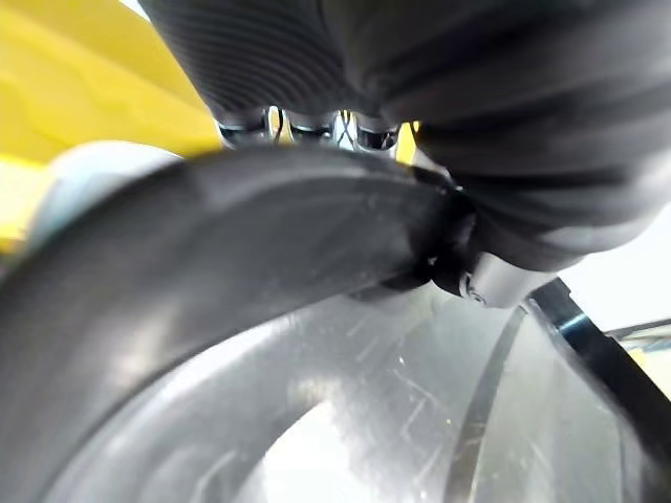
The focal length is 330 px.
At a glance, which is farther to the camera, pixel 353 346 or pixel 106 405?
pixel 353 346

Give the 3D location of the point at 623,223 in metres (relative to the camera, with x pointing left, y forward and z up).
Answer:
(-0.052, 0.061, 0.009)

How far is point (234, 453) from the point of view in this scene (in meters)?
0.090

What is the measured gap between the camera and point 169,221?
0.062m

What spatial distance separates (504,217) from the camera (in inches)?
3.01

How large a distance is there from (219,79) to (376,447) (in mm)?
119

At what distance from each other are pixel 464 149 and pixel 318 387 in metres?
0.085

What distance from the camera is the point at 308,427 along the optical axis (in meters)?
0.103

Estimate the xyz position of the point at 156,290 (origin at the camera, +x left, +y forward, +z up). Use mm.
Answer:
(41, 72, -4)

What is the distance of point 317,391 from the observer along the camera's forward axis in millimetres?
109

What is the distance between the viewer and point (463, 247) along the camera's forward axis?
115 millimetres

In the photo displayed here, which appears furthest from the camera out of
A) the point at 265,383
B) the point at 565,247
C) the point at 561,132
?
the point at 265,383

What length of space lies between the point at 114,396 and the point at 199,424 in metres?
0.022

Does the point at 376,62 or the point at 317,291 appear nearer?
the point at 376,62

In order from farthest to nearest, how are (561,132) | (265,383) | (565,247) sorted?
(265,383)
(565,247)
(561,132)

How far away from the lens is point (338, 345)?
12.0 centimetres

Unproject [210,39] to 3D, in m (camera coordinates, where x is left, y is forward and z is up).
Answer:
(0.027, 0.068, 0.047)

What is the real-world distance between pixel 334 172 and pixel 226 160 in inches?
0.95

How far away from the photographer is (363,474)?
0.105 metres

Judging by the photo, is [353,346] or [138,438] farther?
[353,346]

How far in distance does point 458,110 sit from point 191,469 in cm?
10.0

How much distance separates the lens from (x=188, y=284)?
76mm

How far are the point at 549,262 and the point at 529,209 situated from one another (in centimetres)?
2.3
